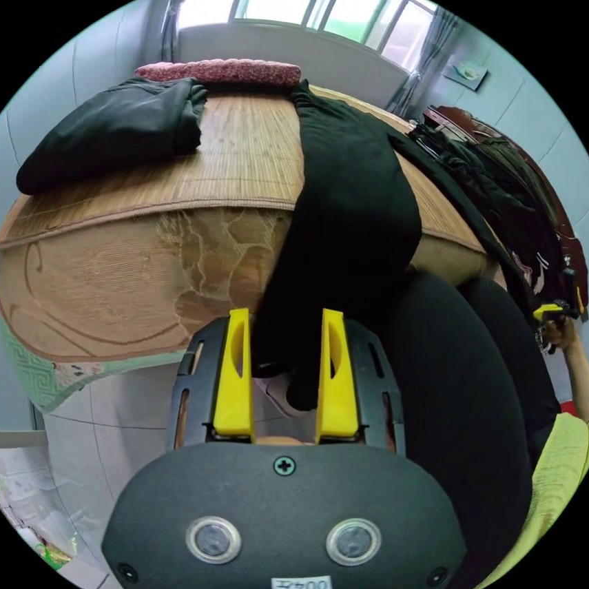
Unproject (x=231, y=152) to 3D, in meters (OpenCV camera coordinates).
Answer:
(-0.077, -0.187, 0.210)

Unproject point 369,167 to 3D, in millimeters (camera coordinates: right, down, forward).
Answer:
(114, -194, 252)

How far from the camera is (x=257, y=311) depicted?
0.220 m

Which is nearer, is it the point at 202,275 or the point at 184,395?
the point at 184,395

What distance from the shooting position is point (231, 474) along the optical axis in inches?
1.45

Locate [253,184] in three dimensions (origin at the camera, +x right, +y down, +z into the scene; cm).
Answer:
(-4.0, -11.4, 18.1)

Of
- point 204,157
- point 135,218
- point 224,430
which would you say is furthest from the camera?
point 204,157

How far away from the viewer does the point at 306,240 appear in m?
0.186

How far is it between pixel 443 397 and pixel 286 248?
0.216 m

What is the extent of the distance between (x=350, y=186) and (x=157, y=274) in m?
0.227

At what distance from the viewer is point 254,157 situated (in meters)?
0.213

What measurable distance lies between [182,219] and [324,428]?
7.17 inches

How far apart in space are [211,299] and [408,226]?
0.247m

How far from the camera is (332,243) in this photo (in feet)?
0.634

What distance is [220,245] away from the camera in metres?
0.169

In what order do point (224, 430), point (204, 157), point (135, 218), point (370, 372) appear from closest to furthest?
point (224, 430), point (370, 372), point (135, 218), point (204, 157)

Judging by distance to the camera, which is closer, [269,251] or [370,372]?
[370,372]

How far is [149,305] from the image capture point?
0.169 meters

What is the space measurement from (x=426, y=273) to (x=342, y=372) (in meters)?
0.249

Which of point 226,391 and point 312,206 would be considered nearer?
point 226,391

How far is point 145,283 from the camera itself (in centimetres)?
15.7

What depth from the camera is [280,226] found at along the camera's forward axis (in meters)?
0.181

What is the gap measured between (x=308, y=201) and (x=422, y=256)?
18.7cm
